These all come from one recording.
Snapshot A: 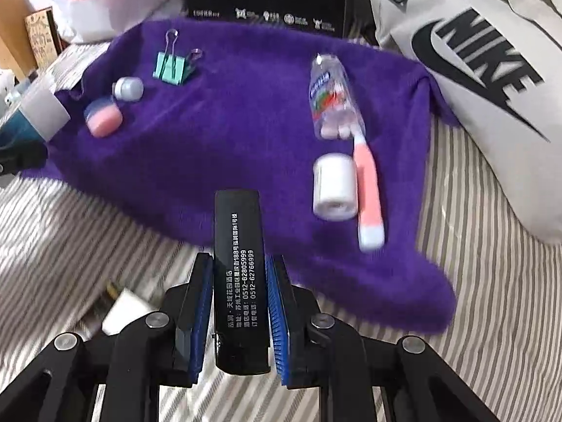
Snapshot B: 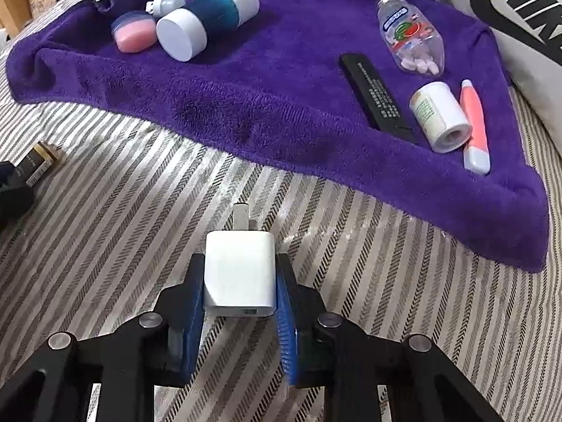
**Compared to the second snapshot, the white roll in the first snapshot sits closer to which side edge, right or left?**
Left

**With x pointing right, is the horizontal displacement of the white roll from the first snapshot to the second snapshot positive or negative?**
Positive

